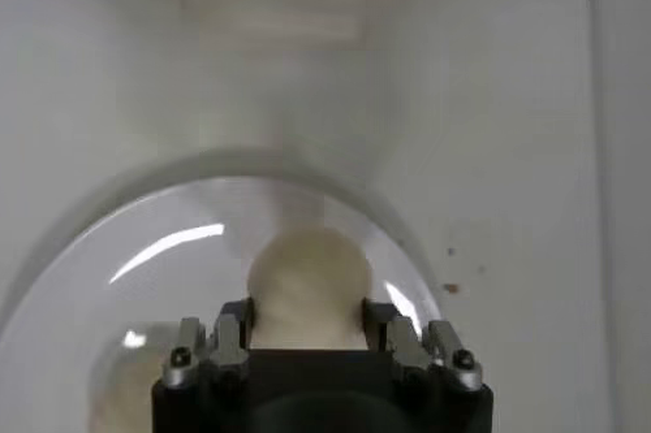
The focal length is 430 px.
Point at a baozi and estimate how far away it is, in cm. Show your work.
Pixel: (309, 288)
Edge pixels: (248, 288), (370, 288)
Size in the image = 370 - 248 = 122 px
Actual size ~ 6.5 cm
Depth = focal length * actual size / size in the image = 430 * 6.5 / 122 = 22.9 cm
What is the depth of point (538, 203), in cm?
38.4
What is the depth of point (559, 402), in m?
0.38
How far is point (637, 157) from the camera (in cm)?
34.7
